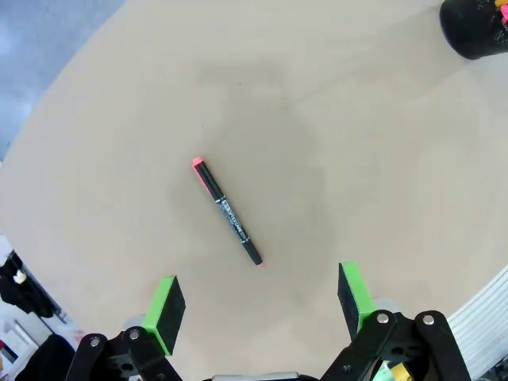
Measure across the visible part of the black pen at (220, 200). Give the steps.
Real size ≈ 13.4 cm
Edge pixels: (195, 159), (259, 265)
Size in pixels = sqrt((259 - 195)^2 + (265 - 159)^2) = 124 px
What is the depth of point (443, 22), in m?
0.236
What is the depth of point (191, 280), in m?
0.330
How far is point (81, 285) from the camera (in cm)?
34.0
